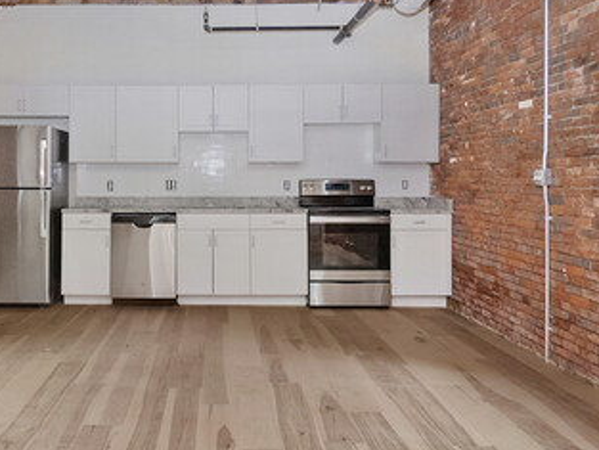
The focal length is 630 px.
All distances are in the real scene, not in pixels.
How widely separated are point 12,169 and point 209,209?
179 centimetres

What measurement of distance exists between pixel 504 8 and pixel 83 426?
4009 mm

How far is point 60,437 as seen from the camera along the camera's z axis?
2.71m

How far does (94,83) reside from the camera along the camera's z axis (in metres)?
5.96

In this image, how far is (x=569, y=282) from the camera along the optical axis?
3.98m

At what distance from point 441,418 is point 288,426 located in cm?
75

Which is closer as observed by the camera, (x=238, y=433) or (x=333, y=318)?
(x=238, y=433)

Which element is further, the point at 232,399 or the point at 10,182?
the point at 10,182

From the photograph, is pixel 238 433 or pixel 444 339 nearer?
pixel 238 433

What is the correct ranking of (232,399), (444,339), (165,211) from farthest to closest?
(165,211) → (444,339) → (232,399)

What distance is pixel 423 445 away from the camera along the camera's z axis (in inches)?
112

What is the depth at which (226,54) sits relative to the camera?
6144 millimetres

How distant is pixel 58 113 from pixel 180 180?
1333mm

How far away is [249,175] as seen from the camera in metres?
6.16

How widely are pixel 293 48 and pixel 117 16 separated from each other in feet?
5.84

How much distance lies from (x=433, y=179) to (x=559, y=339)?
97.0 inches

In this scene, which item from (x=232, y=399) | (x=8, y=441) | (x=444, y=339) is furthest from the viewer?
(x=444, y=339)

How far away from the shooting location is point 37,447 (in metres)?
2.60

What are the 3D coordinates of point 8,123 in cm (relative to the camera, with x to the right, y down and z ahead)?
(-286, -100, 579)

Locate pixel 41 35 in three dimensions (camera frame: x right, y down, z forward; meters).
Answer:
(-2.57, -1.89, 5.87)

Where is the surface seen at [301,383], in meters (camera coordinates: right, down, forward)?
(-0.01, 0.89, 3.61)

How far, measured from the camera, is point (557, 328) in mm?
4099

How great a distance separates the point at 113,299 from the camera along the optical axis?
5.61 meters
